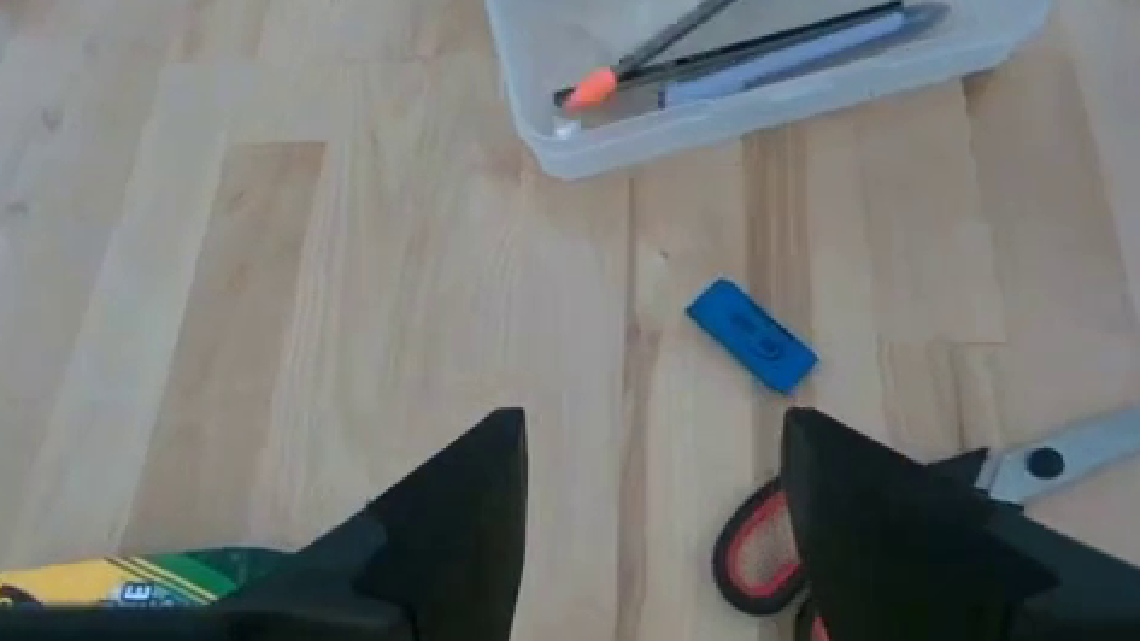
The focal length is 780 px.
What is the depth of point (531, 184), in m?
0.333
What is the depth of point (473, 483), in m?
0.081
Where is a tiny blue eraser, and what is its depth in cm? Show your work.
Position in the image: (748, 336)
Opposite edges: (701, 293), (802, 380)
Span in pixels = sqrt((802 - 701)^2 + (380 - 293)^2) = 133 px
Real span: about 4.9 cm
Distance from the camera = focal length * real span / span in pixels = 780 * 4.9 / 133 = 28.7 cm
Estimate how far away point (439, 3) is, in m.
0.380
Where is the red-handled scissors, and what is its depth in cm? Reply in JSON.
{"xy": [777, 569], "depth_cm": 26.1}
